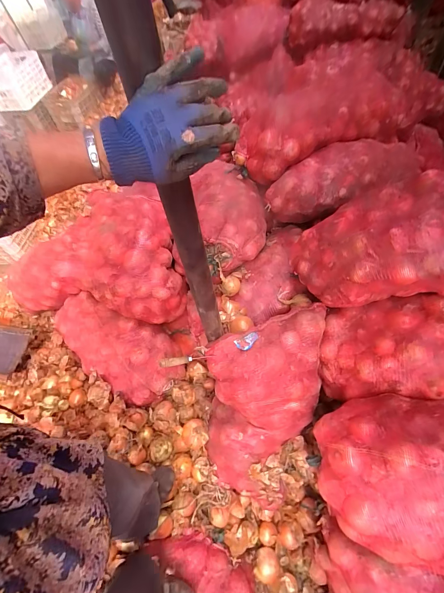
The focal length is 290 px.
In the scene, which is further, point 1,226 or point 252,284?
point 252,284

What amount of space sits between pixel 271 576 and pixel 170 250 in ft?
3.882

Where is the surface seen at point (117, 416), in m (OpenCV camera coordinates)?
(-0.409, 0.469, 1.157)

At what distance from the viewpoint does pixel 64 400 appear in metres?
1.241

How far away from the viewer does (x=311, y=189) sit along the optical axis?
48.86 inches

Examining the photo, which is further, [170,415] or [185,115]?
[170,415]

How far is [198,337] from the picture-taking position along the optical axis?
1194 millimetres

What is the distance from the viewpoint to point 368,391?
2.937ft

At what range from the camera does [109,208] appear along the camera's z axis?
1.242 metres

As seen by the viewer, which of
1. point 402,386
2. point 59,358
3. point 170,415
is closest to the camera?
point 402,386

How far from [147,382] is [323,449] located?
68.8cm

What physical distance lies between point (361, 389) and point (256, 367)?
34.0 centimetres

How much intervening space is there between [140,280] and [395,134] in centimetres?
148.3

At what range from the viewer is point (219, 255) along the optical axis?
113.5 cm

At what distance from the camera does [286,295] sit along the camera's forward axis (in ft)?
3.827

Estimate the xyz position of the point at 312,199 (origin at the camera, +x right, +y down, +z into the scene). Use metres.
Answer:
(0.384, -0.409, 1.250)

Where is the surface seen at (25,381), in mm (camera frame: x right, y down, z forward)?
(-914, 394, 1369)

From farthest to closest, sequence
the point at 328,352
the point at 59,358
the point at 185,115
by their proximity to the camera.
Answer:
the point at 59,358 → the point at 328,352 → the point at 185,115

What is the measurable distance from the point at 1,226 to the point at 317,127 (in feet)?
4.410

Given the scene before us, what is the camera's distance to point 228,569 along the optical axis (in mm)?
941

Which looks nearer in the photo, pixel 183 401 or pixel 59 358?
pixel 183 401

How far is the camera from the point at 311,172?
1252mm

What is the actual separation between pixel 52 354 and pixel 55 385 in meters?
0.193
